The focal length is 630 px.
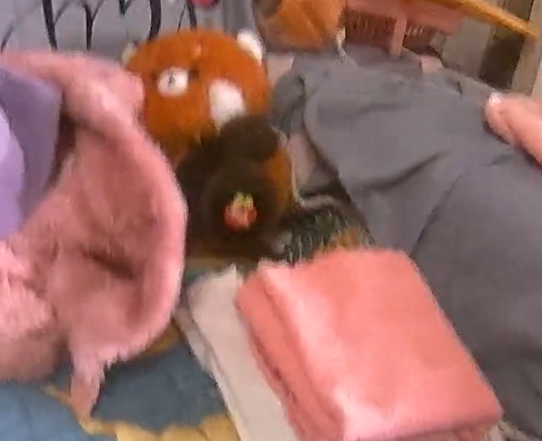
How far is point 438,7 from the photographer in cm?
75.5

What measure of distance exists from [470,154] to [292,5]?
27.7cm

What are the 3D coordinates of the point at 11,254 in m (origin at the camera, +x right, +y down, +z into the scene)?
(-0.175, 0.019, 0.398)

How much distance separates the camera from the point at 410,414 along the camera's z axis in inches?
13.18

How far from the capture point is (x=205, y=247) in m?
0.544

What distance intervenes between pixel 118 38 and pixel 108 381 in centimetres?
40.2

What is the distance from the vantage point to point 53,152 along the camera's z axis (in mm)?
424

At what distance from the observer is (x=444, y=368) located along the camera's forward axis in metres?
0.375

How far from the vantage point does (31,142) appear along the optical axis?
1.379 feet

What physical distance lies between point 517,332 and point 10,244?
374 millimetres

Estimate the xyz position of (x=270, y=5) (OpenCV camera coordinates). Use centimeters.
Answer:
(0.4, -24.6, 68.4)

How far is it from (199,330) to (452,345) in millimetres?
182

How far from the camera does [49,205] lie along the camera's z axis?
411 millimetres

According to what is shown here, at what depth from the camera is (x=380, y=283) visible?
0.427m

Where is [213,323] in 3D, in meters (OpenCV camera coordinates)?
(-0.041, 0.073, 0.441)

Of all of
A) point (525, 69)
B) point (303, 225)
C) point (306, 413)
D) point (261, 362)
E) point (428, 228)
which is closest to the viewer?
point (306, 413)

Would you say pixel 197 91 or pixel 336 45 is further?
pixel 336 45

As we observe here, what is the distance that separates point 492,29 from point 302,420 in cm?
76.5

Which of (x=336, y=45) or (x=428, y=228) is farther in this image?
(x=336, y=45)

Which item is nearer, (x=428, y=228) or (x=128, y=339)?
(x=128, y=339)

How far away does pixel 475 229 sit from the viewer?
48.8cm

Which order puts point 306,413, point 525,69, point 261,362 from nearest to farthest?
point 306,413 < point 261,362 < point 525,69

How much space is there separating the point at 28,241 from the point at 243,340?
16.5 cm
